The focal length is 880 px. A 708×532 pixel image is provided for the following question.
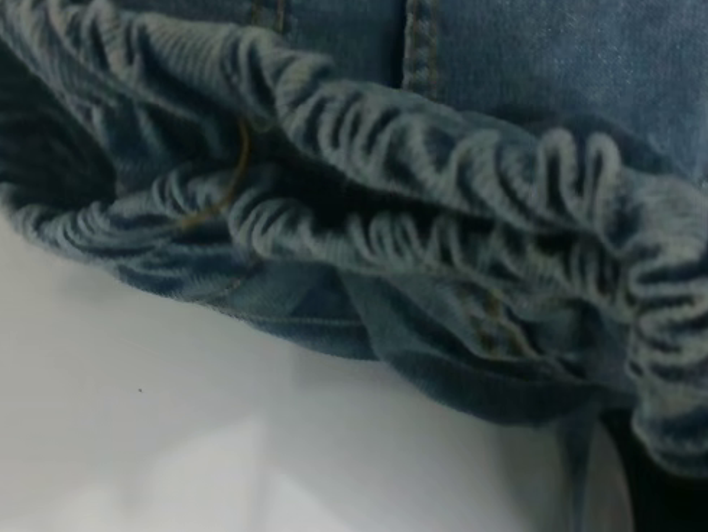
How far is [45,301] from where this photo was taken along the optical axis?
17.2 centimetres

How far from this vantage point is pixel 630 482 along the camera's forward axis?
0.106 meters

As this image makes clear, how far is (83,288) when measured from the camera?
174mm

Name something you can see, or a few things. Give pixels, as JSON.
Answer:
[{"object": "ruched waistband", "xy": [460, 192]}]

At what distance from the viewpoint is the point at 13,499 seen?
171mm

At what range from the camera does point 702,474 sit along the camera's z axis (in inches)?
4.01
